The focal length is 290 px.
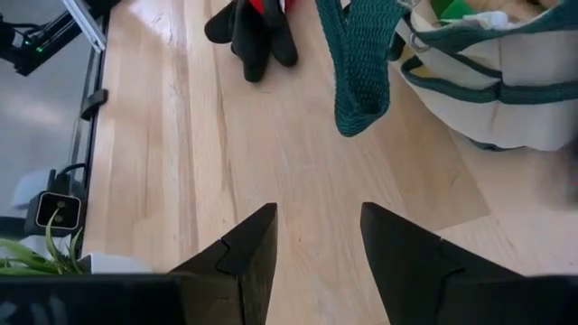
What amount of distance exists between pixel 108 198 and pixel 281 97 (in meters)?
0.259

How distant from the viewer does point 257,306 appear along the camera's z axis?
2.90 inches

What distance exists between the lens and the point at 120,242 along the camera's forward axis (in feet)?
1.089

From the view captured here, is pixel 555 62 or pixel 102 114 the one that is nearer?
pixel 555 62

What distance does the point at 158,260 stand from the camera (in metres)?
0.297

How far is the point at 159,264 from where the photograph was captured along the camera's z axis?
0.968ft

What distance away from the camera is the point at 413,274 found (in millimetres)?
70

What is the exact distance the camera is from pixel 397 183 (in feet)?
0.705

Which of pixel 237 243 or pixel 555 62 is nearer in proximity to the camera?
pixel 237 243

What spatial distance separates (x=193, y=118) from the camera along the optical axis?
13.52 inches

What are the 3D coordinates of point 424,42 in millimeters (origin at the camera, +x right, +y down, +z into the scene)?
(49, -45, 108)

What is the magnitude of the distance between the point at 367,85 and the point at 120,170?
36.9 cm

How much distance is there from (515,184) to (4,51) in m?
0.878

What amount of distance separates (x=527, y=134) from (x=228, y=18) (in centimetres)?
29.0

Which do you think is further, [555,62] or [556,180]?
[556,180]

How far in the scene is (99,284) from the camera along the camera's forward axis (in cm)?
3.5

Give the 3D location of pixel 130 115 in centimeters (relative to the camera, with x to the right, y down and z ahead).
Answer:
(-22.5, -6.9, 40.8)

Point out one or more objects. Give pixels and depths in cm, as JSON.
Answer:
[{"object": "green loop handle", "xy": [362, 62], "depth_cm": 10.5}]
